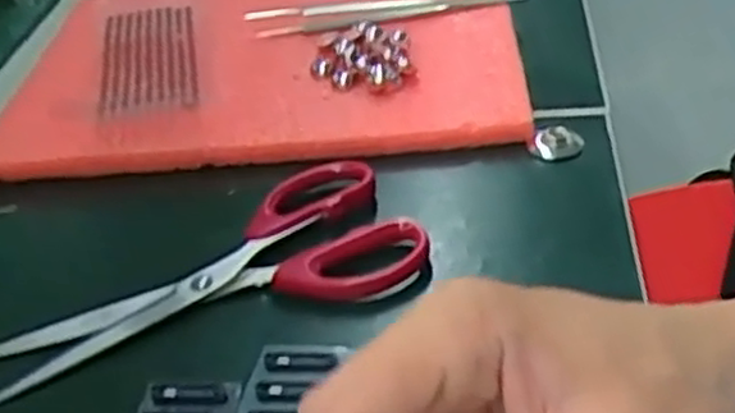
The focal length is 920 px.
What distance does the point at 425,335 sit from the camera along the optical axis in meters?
0.218

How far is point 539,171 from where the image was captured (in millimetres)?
406

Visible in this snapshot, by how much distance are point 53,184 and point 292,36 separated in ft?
0.495

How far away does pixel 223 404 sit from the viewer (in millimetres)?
315

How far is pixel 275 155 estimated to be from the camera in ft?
1.404

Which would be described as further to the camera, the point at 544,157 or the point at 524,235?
the point at 544,157

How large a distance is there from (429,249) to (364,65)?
0.420 feet

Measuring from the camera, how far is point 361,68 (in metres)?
0.453

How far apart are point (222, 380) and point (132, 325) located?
1.88 inches

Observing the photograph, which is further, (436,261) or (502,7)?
(502,7)

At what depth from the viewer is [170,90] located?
46.0 cm

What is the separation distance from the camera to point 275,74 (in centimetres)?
47.2

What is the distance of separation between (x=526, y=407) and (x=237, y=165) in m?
0.242

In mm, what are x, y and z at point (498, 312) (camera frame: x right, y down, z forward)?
(32, 26, 225)

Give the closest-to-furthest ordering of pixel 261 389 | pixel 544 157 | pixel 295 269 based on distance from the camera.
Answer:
pixel 261 389 < pixel 295 269 < pixel 544 157

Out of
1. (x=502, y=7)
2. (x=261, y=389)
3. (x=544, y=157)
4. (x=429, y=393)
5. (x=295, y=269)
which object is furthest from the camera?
(x=502, y=7)

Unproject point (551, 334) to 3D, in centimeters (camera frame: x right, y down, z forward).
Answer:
(4.5, 3.1, 22.3)

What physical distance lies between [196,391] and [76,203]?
0.514ft

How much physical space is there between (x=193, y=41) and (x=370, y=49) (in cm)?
11.0

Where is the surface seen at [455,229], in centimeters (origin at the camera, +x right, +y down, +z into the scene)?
(3.6, 0.9, 37.6)

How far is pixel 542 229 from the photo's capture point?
373mm

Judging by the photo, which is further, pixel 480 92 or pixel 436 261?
pixel 480 92

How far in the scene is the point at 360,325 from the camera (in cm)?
34.5
